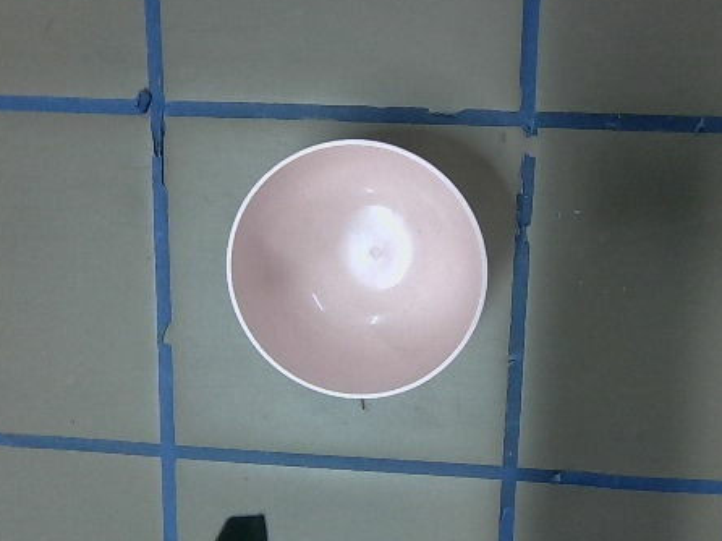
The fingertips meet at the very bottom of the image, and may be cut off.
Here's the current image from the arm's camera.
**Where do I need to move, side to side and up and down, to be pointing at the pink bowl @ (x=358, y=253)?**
6 cm left and 3 cm up, then it's aligned.

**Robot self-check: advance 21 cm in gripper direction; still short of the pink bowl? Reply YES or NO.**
YES

